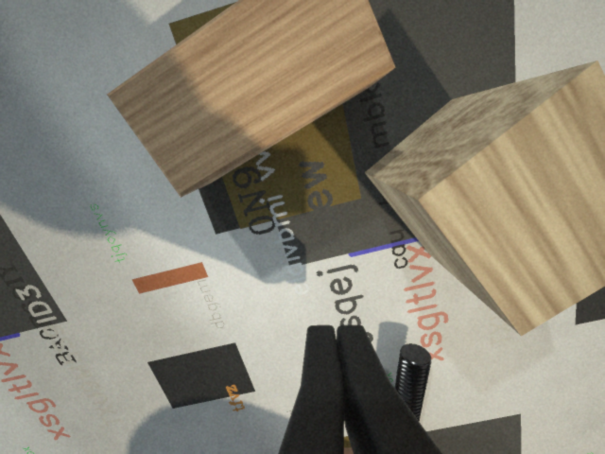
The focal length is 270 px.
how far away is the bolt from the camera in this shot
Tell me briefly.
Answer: Close to 10.5 centimeters.
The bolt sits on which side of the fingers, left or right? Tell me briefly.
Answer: Hmm, right.
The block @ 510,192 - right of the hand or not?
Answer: yes
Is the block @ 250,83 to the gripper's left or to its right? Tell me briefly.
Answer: Left, I think.
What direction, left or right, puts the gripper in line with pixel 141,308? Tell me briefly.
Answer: Left, I think.
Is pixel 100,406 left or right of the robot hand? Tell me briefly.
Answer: For pixel 100,406, it's left.
